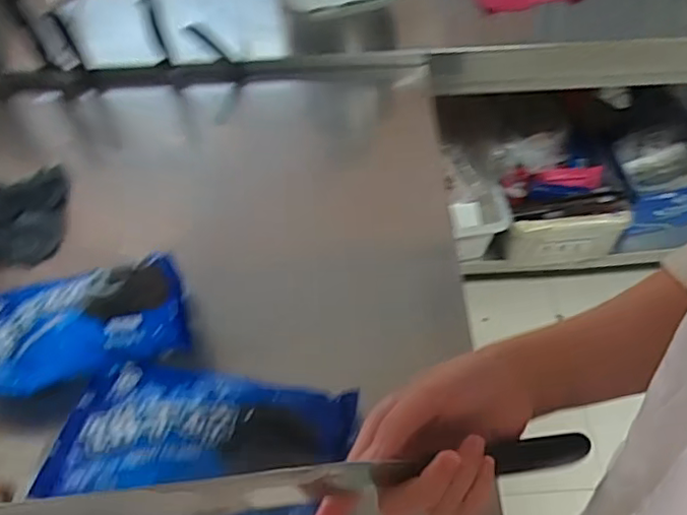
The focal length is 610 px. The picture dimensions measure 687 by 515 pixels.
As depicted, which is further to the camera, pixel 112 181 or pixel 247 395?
pixel 112 181

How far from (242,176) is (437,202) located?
499mm

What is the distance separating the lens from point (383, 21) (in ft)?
3.848

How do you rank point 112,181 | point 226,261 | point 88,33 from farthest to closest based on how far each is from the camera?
1. point 226,261
2. point 112,181
3. point 88,33

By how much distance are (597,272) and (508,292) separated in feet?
0.822

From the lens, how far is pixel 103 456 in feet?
1.753

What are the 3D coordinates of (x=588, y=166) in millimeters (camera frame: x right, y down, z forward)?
(591, -219, 1434)

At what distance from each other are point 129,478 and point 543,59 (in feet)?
2.738

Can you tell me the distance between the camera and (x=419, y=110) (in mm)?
1209

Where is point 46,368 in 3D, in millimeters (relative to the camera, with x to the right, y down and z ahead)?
(-276, 104, 591)

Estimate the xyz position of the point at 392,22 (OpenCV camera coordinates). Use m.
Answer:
(0.097, -0.451, 1.185)

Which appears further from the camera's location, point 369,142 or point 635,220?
point 635,220

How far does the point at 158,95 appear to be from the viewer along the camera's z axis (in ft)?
3.265

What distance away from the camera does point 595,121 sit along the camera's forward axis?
1506 millimetres

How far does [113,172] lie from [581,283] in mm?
1186

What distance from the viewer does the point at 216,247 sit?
150.5cm

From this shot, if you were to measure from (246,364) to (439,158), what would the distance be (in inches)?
32.44

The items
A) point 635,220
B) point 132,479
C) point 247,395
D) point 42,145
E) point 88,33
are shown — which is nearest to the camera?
point 132,479

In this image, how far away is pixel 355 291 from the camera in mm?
1713

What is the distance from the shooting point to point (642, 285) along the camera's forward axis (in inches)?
15.11

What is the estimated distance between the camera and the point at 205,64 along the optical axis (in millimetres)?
971

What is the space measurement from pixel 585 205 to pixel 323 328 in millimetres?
802

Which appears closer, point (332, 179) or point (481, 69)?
point (481, 69)
